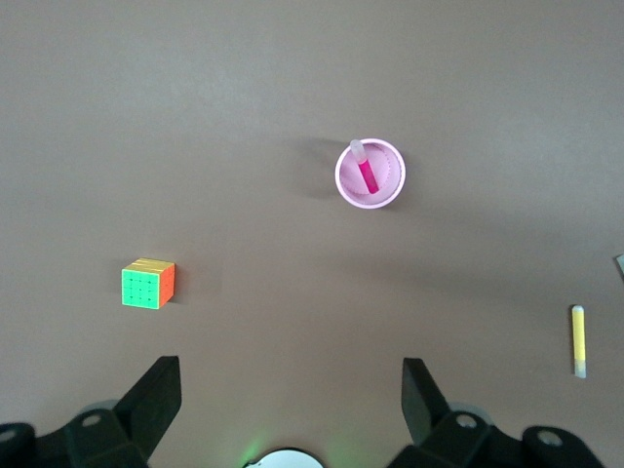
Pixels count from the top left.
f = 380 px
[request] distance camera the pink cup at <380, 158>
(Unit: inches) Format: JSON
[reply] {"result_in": 22.3}
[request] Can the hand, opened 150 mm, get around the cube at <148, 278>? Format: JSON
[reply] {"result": true}
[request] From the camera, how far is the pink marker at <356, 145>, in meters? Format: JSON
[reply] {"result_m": 0.464}
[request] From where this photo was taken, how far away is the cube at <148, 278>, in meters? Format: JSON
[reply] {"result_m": 0.576}
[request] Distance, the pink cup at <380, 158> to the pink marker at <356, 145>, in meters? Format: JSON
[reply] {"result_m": 0.112}
